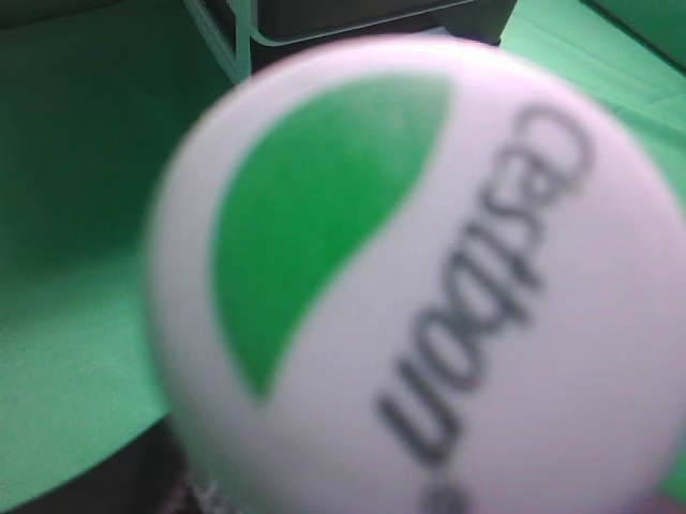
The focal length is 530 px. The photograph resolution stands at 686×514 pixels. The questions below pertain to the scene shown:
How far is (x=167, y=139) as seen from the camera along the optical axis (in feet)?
1.730

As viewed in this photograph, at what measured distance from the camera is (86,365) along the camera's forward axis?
398mm

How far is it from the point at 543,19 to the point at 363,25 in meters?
0.346

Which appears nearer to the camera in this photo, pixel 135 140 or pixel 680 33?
pixel 135 140

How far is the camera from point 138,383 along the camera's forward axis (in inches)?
15.59

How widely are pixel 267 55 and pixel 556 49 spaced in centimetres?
40.8

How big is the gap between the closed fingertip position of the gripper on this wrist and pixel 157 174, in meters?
0.431

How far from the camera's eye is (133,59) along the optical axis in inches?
22.89

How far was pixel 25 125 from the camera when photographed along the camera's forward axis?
0.511 meters

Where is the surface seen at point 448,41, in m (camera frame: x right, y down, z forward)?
(0.117, -0.219, 0.586)

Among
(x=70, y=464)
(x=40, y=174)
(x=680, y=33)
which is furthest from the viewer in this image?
(x=680, y=33)

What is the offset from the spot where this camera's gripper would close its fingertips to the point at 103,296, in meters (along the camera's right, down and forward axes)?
(-0.196, 0.014, 0.308)

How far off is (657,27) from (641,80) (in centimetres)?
9.3

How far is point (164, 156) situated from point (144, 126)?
0.045 meters

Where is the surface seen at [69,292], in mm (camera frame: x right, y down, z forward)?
(-220, 43, 426)

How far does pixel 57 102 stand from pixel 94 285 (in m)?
0.218

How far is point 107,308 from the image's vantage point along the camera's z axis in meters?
0.424

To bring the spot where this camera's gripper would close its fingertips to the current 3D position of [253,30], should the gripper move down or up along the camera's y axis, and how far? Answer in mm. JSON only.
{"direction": "up", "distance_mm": 220}

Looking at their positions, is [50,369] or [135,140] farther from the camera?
[135,140]

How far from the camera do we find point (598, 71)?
2.229 ft

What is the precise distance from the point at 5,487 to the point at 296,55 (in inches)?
16.33

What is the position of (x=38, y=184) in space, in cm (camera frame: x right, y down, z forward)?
(-27.3, -4.9, 47.6)

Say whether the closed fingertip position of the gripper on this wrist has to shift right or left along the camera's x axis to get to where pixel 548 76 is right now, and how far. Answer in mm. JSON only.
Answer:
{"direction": "right", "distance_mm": 249}

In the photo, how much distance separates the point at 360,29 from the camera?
0.517m

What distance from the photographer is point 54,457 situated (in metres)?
0.362

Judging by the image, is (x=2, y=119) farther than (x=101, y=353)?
Yes

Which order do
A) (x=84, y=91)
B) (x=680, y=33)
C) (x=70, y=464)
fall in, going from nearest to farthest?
(x=70, y=464), (x=84, y=91), (x=680, y=33)
